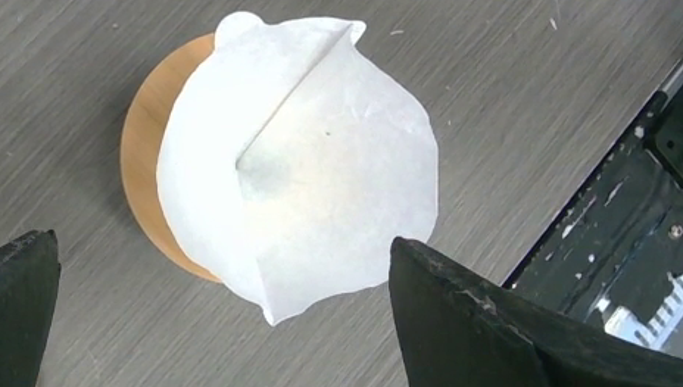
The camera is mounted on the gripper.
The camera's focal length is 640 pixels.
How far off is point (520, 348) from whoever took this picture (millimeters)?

88 millimeters

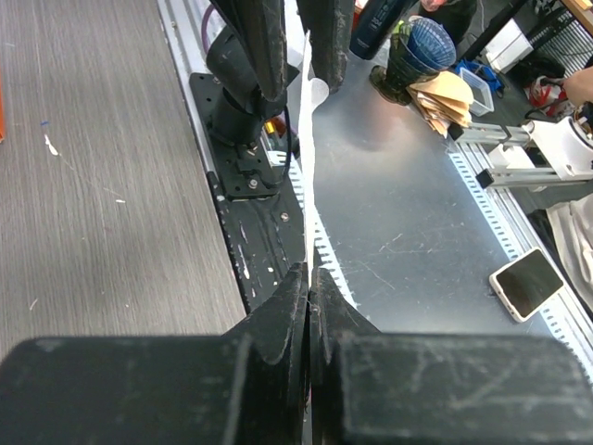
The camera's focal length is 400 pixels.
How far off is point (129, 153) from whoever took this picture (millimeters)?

448 millimeters

